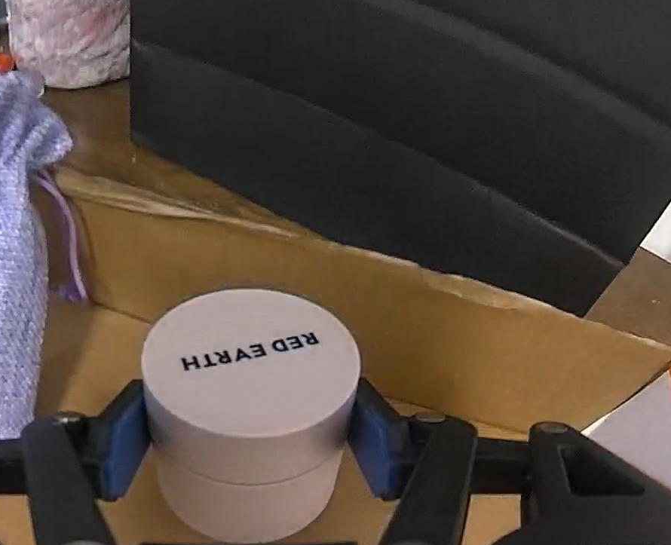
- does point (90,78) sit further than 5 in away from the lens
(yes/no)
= yes
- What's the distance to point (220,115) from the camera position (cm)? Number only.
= 25.7
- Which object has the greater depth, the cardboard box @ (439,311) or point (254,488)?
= cardboard box @ (439,311)
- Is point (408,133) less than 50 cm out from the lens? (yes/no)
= yes
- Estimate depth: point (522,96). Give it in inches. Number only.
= 7.4
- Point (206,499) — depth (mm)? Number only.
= 120
